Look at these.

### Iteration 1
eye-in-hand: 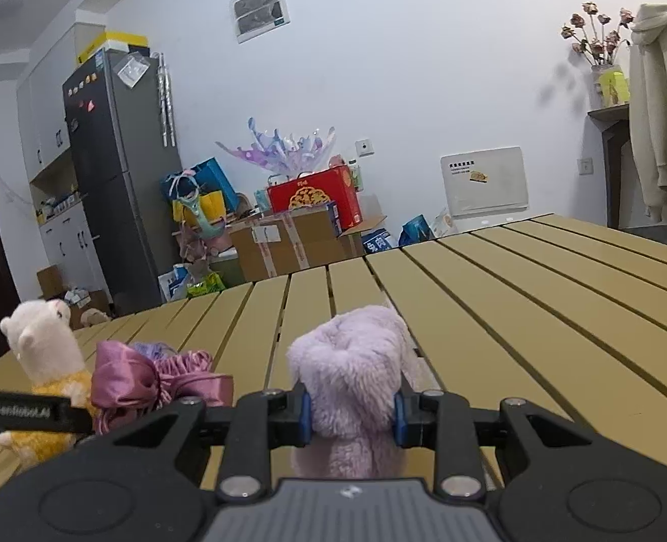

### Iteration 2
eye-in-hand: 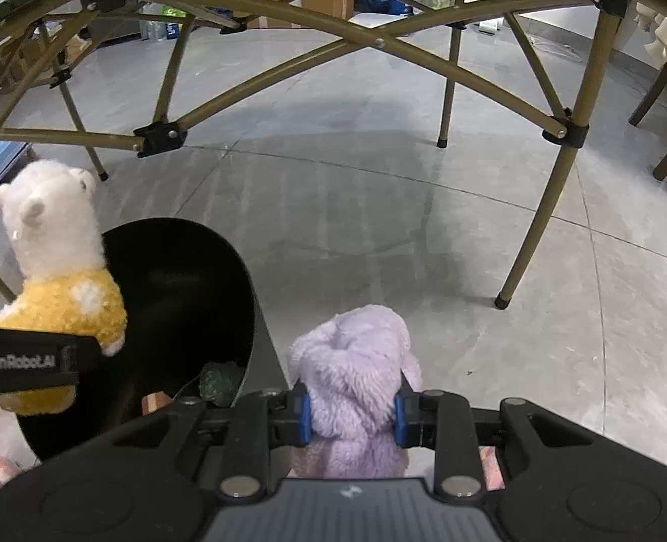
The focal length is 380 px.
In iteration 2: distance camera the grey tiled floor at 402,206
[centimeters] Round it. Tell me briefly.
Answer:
Depth: 70 centimeters.
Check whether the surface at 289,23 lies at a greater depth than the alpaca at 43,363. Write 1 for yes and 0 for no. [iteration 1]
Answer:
1

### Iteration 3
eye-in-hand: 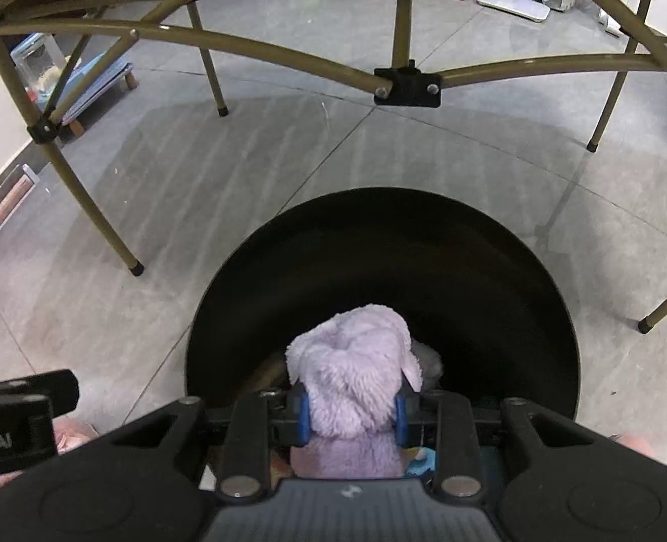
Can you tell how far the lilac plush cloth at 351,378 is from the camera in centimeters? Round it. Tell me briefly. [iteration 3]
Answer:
11 centimeters, roughly.
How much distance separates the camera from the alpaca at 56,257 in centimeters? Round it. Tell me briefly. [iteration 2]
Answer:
The depth is 15 centimeters.

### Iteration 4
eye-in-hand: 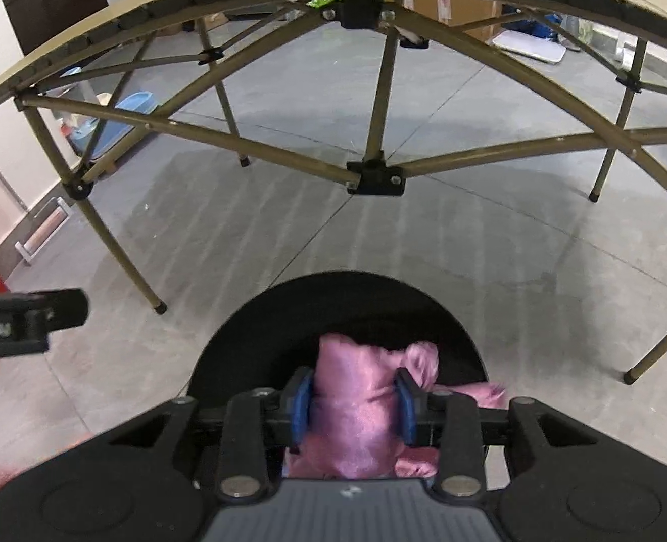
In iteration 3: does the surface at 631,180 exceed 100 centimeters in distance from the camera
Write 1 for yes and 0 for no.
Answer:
0
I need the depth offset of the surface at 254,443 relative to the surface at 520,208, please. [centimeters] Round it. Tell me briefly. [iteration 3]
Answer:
About -52 centimeters.
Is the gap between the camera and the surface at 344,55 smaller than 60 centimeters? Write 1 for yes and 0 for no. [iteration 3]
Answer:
0
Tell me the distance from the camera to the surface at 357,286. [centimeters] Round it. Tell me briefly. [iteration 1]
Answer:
The surface at 357,286 sits about 47 centimeters away.
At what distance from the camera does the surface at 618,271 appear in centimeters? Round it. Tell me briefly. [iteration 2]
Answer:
Its depth is about 58 centimeters.
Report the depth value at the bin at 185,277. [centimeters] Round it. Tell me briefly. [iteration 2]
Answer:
Around 35 centimeters.
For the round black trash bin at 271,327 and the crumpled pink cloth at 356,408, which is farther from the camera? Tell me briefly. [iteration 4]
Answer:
The round black trash bin is further.
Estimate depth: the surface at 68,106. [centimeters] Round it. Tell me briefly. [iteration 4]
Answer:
The surface at 68,106 sits about 30 centimeters away.
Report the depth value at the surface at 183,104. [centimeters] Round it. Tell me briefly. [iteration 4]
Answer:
Around 30 centimeters.
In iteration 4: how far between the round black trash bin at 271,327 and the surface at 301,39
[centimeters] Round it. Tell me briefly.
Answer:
Roughly 169 centimeters.
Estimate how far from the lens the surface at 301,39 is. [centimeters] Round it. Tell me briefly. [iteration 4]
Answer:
155 centimeters, roughly.
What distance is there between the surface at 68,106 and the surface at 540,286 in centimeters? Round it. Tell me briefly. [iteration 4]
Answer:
Looks like 74 centimeters.
